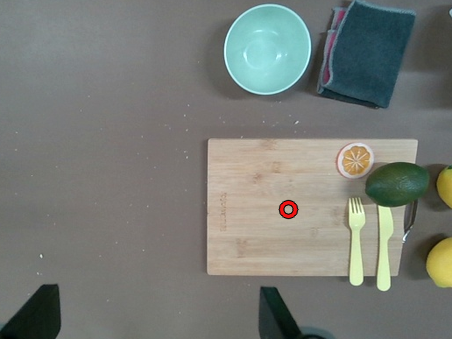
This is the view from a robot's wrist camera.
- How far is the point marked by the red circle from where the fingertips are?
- I'd put it at 0.434 meters.
